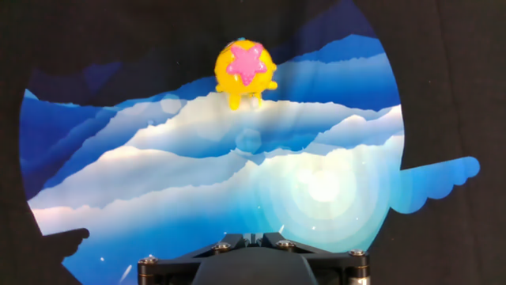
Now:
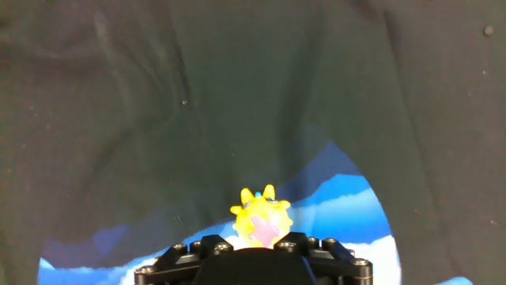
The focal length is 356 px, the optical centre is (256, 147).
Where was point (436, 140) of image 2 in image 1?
[455, 10]
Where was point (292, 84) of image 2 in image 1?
out of view
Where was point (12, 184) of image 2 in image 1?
[2, 9]
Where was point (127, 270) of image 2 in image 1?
[118, 111]
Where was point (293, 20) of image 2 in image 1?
out of view
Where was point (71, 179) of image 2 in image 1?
[65, 8]
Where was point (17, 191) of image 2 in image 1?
[7, 16]
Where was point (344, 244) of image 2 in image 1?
[349, 108]
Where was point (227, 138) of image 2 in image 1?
out of view
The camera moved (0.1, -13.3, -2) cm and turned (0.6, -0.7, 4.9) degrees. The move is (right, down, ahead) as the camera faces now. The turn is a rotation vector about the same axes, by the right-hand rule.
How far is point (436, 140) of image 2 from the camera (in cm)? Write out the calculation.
Match in image 1: (455, 10)
Lens distortion: small
Corrected for the turn = (455, 10) rotated by (-0.6, 0.7, -4.9) degrees = (448, -3)
Shift in y = -3 - 140 = -143 px
Pixels from centre = -3 - 147 = -150 px
Depth = (focal length · move down - pixels from centre · move ahead) / shift = (356 · (-13.3) - (-150) · (-2)) / (-143) = (-4734.8 - 300) / (-143) = -5034.8 / (-143) = 35.2 cm
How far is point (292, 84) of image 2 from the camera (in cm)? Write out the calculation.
Match in image 1: out of view, so can't triangulate
Estimated depth ≈ 34.6 cm
